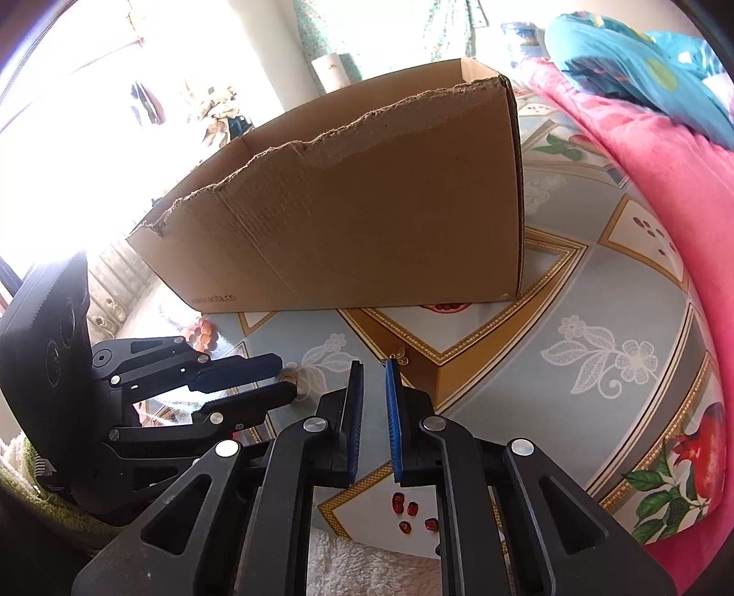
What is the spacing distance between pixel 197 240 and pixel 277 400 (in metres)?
0.11

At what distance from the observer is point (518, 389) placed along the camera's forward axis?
114mm

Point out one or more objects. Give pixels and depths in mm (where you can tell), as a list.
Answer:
- charm [399,356]
- box [367,220]: 118 mm

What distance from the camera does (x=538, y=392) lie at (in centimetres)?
10.8

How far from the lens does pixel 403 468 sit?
0.07m

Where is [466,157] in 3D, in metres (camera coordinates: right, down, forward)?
(0.032, -0.051, 0.086)

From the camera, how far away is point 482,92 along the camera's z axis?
6.6 centimetres

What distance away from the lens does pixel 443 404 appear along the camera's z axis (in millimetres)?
125

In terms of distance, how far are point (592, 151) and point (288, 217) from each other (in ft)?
0.83

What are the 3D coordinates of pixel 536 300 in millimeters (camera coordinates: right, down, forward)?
(88, -1, 137)

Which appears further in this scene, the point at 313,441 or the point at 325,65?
the point at 325,65

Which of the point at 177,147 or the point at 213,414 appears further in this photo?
the point at 177,147

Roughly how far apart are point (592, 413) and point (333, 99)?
0.34 meters

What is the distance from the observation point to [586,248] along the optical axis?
0.14 m

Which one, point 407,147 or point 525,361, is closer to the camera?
point 407,147

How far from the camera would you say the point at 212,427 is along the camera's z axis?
0.347 ft

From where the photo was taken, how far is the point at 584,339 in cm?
10.9

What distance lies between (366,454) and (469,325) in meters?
0.09
